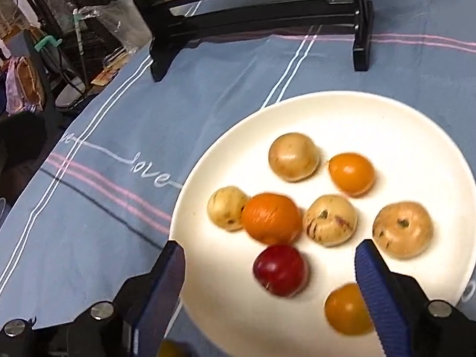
If I drag the orange fruit near 271,220 straight away from the smooth orange near 350,170, which way does it move in the image, right or left?

Left

If the wrist camera were rolled a full turn about its viewing axis before the shot, which side of the orange fruit near 271,220 would the smooth orange near 350,170 appear on, left or right?

Right

